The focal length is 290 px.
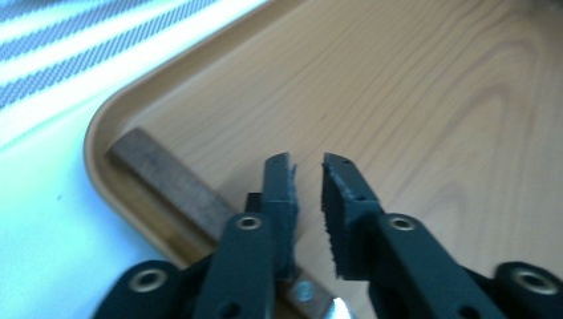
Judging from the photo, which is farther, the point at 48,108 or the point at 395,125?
the point at 395,125

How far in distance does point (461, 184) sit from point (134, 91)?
16.4 cm

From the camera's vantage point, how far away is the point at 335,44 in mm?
176

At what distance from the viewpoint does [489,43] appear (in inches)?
8.49

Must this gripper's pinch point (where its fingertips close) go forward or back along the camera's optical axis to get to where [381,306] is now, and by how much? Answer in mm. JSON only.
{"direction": "back", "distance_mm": 46}

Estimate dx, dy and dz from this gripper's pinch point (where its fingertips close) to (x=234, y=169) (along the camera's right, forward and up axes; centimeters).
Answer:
(-3.0, 1.2, 0.3)

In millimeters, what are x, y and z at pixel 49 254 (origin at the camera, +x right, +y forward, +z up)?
(-81, 99, -33)

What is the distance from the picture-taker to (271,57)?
6.28 inches

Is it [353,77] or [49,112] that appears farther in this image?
[353,77]

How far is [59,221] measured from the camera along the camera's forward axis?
104mm

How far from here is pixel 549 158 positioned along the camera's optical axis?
0.172m

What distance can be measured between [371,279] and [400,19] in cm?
19.4

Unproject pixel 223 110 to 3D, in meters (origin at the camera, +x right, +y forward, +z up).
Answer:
(-0.028, 0.138, 0.023)

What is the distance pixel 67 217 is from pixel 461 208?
0.172 m

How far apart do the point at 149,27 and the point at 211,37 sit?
0.039m

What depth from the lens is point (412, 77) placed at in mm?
178

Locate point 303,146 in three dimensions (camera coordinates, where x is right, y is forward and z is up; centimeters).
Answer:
(1.0, 13.8, 0.6)

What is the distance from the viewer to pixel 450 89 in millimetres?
181

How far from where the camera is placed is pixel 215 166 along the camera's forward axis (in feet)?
0.408

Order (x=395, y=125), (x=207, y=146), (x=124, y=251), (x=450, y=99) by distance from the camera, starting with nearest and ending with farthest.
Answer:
(x=124, y=251), (x=207, y=146), (x=395, y=125), (x=450, y=99)

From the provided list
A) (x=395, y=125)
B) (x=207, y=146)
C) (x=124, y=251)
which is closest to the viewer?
(x=124, y=251)

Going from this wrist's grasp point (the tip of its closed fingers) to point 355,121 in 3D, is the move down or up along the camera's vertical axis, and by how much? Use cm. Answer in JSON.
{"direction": "up", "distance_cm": 2.8}

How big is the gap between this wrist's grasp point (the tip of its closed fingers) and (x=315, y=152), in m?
0.028

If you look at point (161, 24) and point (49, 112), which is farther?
point (161, 24)

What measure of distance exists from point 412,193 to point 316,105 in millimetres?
65

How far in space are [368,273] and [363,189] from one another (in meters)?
0.022

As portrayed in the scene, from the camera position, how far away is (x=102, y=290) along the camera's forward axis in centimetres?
9.8
